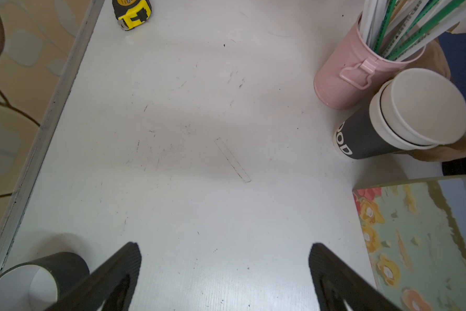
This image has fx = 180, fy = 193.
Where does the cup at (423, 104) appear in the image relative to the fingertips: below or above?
In the image, the cup at (423, 104) is above the fingertips.
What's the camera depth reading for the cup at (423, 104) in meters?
The camera's distance to the cup at (423, 104) comes out to 0.208 m.
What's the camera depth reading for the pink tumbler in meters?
The camera's distance to the pink tumbler comes out to 0.259 m.
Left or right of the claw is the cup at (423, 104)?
In the photo, the cup at (423, 104) is found to the right of the gripper.
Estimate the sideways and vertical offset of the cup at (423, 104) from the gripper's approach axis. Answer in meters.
Aligning the claw with the cup at (423, 104) in the end effector's frame takes 0.236 m to the right and 0.043 m up.
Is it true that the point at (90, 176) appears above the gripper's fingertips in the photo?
Yes.
